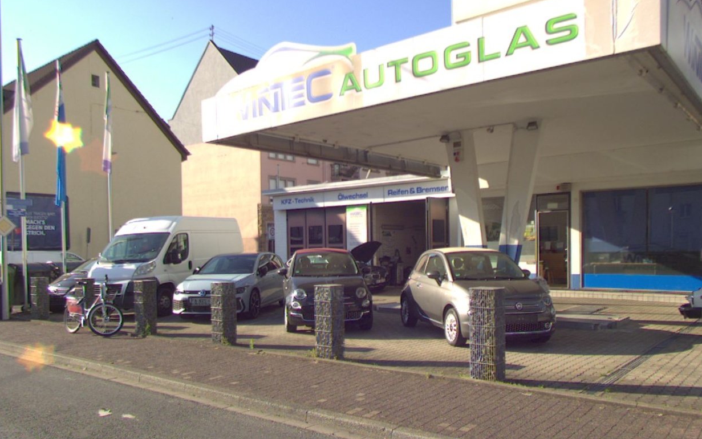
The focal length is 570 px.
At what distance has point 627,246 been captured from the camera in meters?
15.9

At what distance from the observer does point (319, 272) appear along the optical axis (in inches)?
500

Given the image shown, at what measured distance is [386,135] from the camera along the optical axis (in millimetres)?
12804

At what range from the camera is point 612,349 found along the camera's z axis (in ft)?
27.2

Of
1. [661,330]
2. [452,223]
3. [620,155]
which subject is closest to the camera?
[661,330]

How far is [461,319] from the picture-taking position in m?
8.49

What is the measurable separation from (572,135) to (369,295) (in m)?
6.61

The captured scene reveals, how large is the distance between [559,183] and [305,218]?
35.9 ft

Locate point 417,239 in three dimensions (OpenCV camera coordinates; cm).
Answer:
(299, 89, 2558)

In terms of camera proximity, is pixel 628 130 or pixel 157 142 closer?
pixel 628 130

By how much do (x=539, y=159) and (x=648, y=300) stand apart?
5950 mm

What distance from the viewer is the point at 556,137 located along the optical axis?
1357 cm

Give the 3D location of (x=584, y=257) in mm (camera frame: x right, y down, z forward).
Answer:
(6766, 1099, 16661)

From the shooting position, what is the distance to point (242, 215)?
42.2 meters

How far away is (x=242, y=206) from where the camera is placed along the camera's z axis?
42.2 m

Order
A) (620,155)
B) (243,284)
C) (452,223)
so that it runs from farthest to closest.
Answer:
(452,223) → (620,155) → (243,284)

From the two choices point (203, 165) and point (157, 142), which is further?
point (203, 165)

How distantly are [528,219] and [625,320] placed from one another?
265cm

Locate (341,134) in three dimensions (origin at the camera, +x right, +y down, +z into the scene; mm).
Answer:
(-221, -1795, 12568)

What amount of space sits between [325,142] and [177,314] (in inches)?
197

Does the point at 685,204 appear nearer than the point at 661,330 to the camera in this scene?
No

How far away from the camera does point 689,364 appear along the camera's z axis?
7.00 metres

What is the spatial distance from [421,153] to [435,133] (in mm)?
2562
